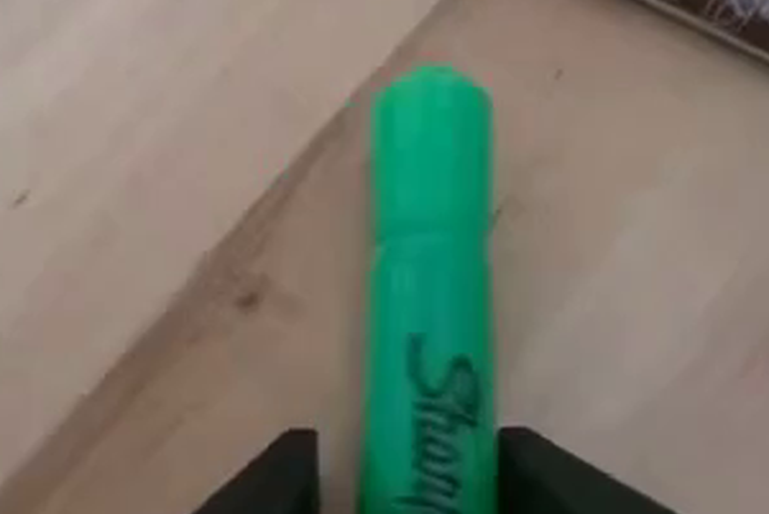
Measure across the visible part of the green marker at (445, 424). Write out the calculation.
Actual span ≈ 1.5 cm
Edges: (364, 424), (494, 424)
Span in the image = 494 - 364 = 130 px
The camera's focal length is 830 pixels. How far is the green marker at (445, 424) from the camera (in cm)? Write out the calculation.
Depth = focal length * actual span / span in the image = 830 * 1.5 / 130 = 9.6 cm
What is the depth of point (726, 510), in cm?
9.8
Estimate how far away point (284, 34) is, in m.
0.123
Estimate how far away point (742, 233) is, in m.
0.110
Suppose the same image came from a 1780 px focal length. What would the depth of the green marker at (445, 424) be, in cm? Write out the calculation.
Depth = focal length * actual span / span in the image = 1780 * 1.5 / 130 = 20.5 cm
